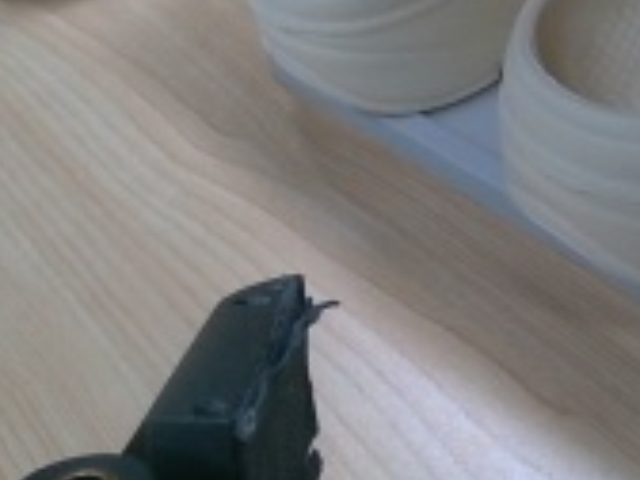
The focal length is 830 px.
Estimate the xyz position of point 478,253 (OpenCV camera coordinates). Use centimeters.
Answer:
(4.5, 0.4, 23.3)

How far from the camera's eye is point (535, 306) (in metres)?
0.216

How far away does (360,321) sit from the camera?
231 millimetres

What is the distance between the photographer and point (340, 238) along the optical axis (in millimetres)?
253

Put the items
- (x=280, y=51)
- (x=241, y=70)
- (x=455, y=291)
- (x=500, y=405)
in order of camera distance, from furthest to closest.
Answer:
(x=241, y=70) → (x=280, y=51) → (x=455, y=291) → (x=500, y=405)

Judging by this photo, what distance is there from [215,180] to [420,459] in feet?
0.423

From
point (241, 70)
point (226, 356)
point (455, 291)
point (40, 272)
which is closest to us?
point (226, 356)

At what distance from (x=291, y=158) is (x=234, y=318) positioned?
0.630 ft

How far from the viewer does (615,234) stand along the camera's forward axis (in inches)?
6.97

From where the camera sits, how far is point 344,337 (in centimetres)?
22.9

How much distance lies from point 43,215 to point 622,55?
0.662ft

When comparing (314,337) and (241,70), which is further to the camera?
(241,70)

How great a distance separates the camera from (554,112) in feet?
0.568

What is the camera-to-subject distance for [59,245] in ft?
0.954

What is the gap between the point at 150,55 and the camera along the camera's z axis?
1.142 feet

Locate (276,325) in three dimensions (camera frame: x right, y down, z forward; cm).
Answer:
(-0.5, 0.9, 9.2)

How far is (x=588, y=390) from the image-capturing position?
0.196 m

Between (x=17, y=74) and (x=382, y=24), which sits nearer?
(x=382, y=24)

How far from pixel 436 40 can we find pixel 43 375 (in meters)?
0.152

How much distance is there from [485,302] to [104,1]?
0.246 m

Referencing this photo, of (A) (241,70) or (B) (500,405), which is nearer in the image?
(B) (500,405)

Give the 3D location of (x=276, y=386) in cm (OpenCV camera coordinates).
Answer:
(-0.4, 1.5, 8.2)

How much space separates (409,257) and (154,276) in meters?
0.082
